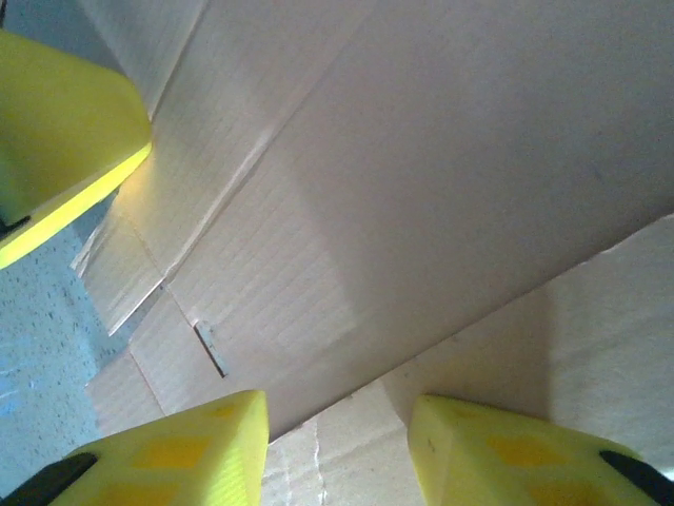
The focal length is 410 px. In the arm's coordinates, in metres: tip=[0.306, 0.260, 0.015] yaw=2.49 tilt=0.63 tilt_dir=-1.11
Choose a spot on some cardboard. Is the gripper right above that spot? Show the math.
Cardboard: pixel (574, 355)
Going straight down, the gripper lands at: (363, 394)
Gap right in the picture ~ 0.043 m
Gap up in the picture ~ 0.021 m
Picture right, in the arm's axes = (cos(yaw), sin(yaw)) = (cos(2.49), sin(2.49)) = (-0.795, 0.606)
Picture up, in the arm's axes = (-sin(yaw), cos(yaw)) = (-0.606, -0.795)
Move = gap right * picture right + gap up * picture up = 0.043 * (-0.795, 0.606) + 0.021 * (-0.606, -0.795) = (-0.047, 0.009) m
Goal = tip + move = (0.306, 0.260) + (-0.047, 0.009) = (0.259, 0.269) m
Length of the move = sqrt((-0.047)**2 + 0.009**2) = 0.048 m
Lined up (within 0.02 m)? 0.048 >= 0.02, so no
